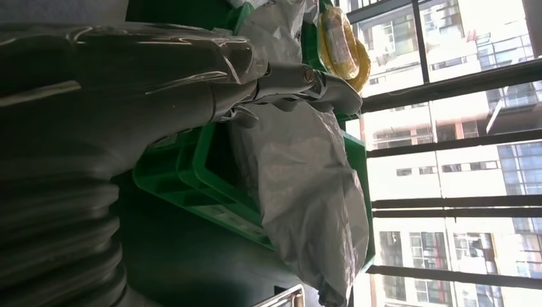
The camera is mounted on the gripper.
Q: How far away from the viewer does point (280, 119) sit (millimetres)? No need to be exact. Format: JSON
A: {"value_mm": 264}
